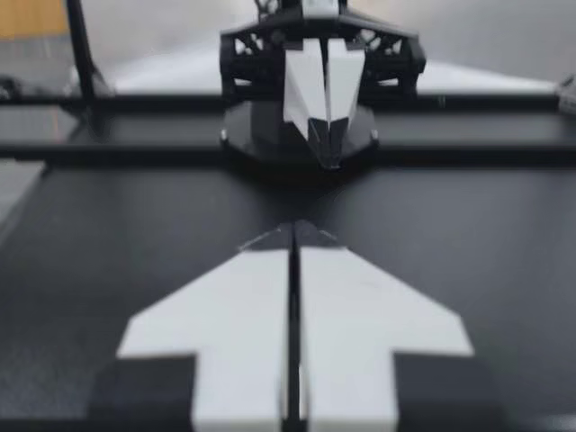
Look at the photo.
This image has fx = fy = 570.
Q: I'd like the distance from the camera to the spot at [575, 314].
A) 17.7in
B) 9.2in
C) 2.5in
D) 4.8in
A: A
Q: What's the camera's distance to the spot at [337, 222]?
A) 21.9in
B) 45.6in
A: A
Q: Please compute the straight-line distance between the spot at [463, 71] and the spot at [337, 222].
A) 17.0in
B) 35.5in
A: A
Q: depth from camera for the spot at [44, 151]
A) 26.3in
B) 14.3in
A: A
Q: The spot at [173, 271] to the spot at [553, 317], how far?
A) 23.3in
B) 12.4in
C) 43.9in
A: B
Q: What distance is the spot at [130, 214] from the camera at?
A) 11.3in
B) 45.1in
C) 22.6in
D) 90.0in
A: C
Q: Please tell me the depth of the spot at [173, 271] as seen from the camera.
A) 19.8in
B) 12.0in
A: A
